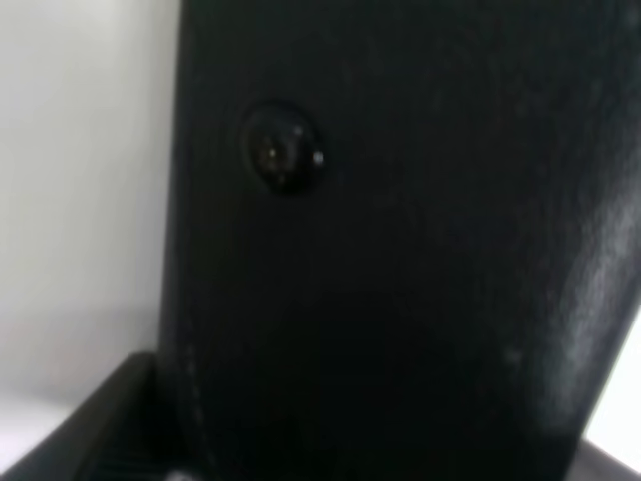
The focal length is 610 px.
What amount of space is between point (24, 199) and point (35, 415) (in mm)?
48

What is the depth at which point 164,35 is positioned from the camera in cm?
9.3

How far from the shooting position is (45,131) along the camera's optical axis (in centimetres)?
9.8

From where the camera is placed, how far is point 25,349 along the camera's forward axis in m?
0.118

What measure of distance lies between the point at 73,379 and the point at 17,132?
0.050 meters

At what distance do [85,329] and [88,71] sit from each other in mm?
48

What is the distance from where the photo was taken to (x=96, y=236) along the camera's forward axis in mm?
107

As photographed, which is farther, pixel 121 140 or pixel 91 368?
pixel 91 368

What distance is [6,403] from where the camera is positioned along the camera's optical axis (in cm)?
12.4

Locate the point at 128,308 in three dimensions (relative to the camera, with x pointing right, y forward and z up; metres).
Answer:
(-0.037, 0.115, -0.010)

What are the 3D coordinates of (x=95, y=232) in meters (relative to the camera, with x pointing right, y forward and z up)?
(-0.040, 0.107, 0.004)

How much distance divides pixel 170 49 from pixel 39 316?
56 millimetres

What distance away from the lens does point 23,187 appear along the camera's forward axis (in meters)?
0.103

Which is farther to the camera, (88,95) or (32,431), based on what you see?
(32,431)

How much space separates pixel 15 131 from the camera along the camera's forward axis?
9.8 centimetres

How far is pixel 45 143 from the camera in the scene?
0.099 metres

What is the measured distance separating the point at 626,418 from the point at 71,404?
0.387ft

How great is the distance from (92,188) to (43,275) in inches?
0.78

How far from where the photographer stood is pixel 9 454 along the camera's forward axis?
0.431ft

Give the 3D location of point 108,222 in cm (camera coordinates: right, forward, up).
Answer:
(-3.7, 10.6, 0.5)
